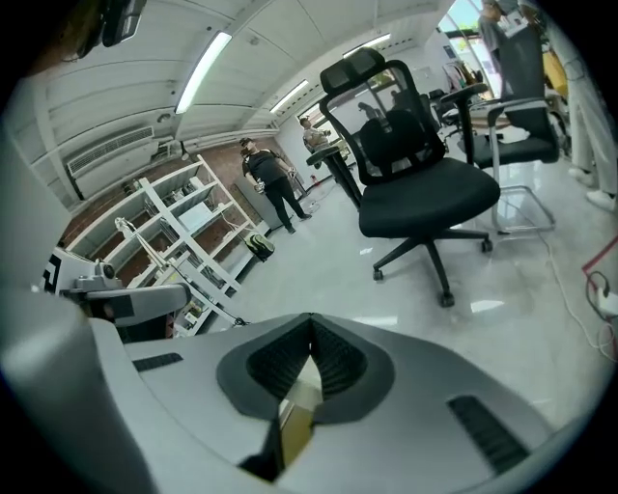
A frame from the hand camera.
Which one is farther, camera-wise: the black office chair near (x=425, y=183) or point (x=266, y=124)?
point (x=266, y=124)
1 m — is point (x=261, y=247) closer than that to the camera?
no
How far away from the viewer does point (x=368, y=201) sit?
0.61 m
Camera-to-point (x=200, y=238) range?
2.18 m
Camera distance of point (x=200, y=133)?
2.26 m
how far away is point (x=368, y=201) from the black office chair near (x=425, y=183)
0.25 m
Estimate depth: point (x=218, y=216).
2.40 m
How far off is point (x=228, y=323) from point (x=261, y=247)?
1.16 m
